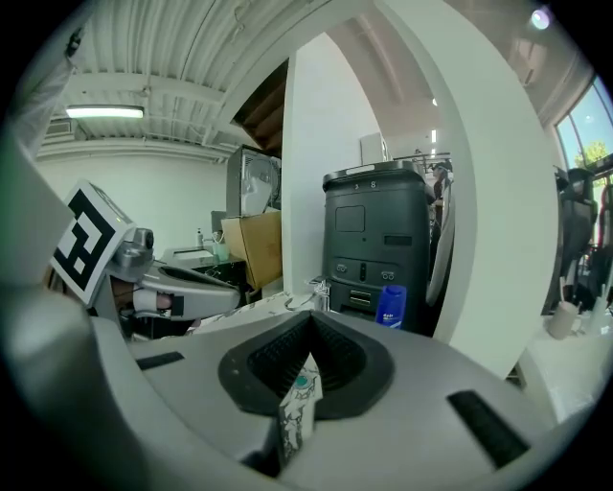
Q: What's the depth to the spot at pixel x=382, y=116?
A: ~148.3 inches
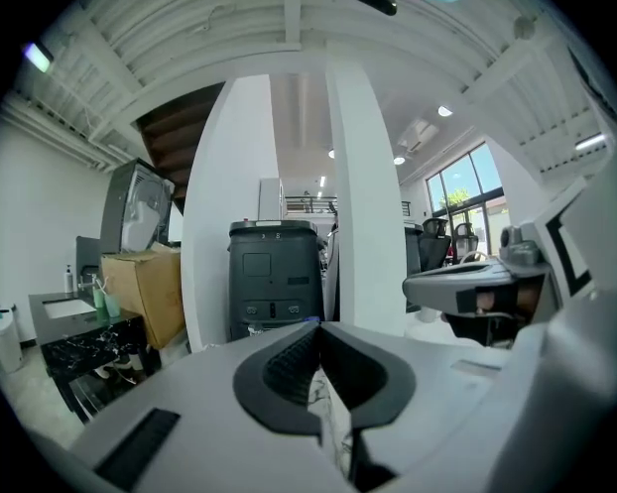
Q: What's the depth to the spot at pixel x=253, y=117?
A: ~55.3 inches
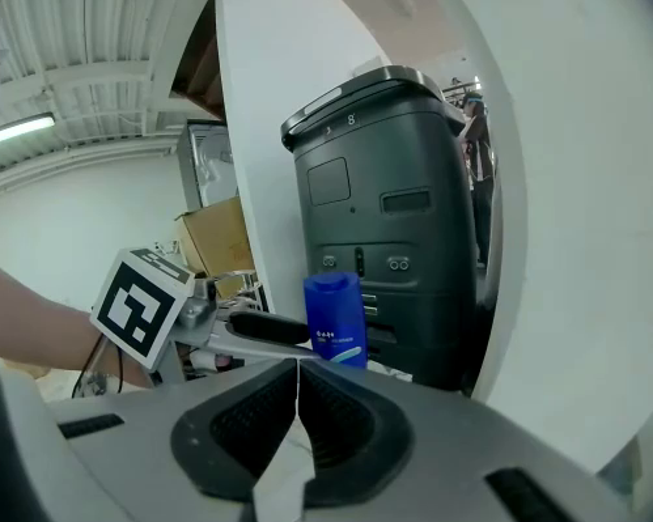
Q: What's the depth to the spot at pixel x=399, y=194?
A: ~18.6 inches
